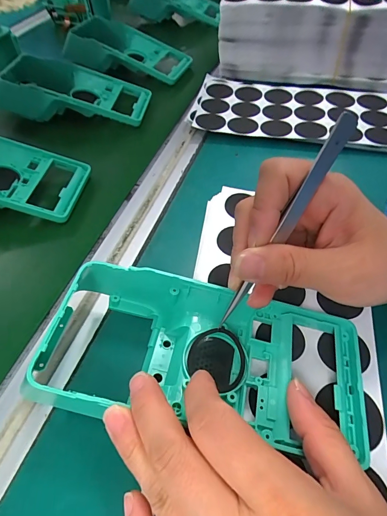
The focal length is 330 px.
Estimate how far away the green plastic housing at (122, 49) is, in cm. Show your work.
Edge pixels: (67, 34), (190, 66)
Physical size across the line of sight ≈ 18.9 cm
Apparent size = √((190 − 67)² + (66 − 34)²) = 127 px
Distance from the camera = focal length × physical size ÷ apparent size = 330 × 18.9 ÷ 127 = 49.1 cm
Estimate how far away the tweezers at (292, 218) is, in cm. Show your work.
Edge pixels: (350, 111), (221, 326)
Physical size across the line of sight ≈ 12.4 cm
Apparent size = √((350 − 221)² + (326 − 111)²) = 251 px
Distance from the camera = focal length × physical size ÷ apparent size = 330 × 12.4 ÷ 251 = 16.3 cm
